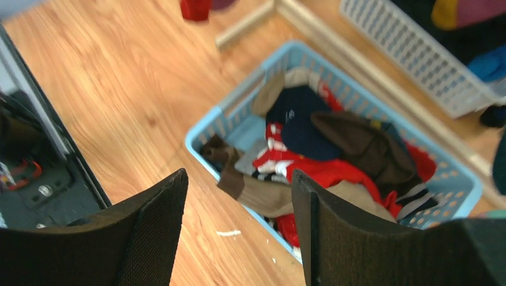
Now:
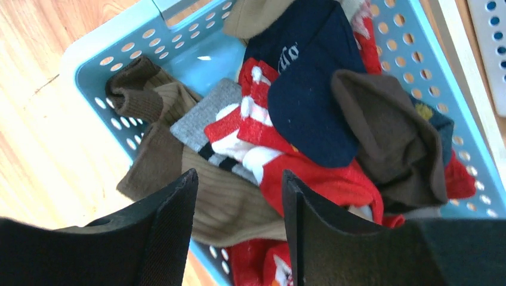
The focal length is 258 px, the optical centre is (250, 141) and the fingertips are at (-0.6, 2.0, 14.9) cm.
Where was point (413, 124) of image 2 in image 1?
[369, 131]
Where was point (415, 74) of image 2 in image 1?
[362, 105]
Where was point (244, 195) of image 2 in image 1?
[282, 190]
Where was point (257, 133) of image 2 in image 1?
[279, 154]
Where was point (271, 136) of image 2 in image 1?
[287, 154]
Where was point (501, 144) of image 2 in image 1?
[453, 137]
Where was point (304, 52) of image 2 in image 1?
[297, 112]
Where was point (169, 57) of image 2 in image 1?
[226, 135]
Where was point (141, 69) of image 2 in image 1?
[215, 140]
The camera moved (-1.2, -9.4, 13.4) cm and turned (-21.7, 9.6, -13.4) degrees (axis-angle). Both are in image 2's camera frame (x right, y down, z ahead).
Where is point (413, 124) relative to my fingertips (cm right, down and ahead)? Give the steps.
In image 1: (369, 131)
Lens distortion: small
Corrected for the turn = (369, 131) rotated by (21.7, -9.6, 13.4) degrees = (337, 56)
Shift in x = 337 - 413 = -76 px
Pixels from centre = 337 - 250 = 87 px
Depth = (focal length × move right - pixels from centre × move ahead) / shift = (258 × (-1.2) - 87 × 13.4) / (-76) = (-309.6 - 1165.8) / (-76) = -1475.4 / (-76) = 19.4 cm
Right of the camera ≈ 12.4 cm
Down from the camera ≈ -1.3 cm
From the fingertips = (right, down, depth) - fingertips = (12.4, -1.3, 19.4) - (-0.6, 2.0, 14.9) = (13.0, -3.3, 4.5) cm
Would closing now pinch that exact spot? no
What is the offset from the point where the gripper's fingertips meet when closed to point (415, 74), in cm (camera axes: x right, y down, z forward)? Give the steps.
In image 1: (362, 105)
Lens distortion: small
Corrected for the turn = (362, 105) rotated by (21.7, -9.6, 13.4) degrees = (340, 26)
Shift in x = 340 - 415 = -75 px
Pixels from centre = 340 - 250 = 90 px
Depth = (focal length × move right - pixels from centre × move ahead) / shift = (258 × (-1.2) - 90 × 13.4) / (-75) = (-309.6 - 1206) / (-75) = -1515.6 / (-75) = 20.2 cm
Right of the camera ≈ 13.1 cm
Down from the camera ≈ -5.4 cm
From the fingertips = (right, down, depth) - fingertips = (13.1, -5.4, 20.2) - (-0.6, 2.0, 14.9) = (13.7, -7.4, 5.3) cm
Would closing now pinch that exact spot? no
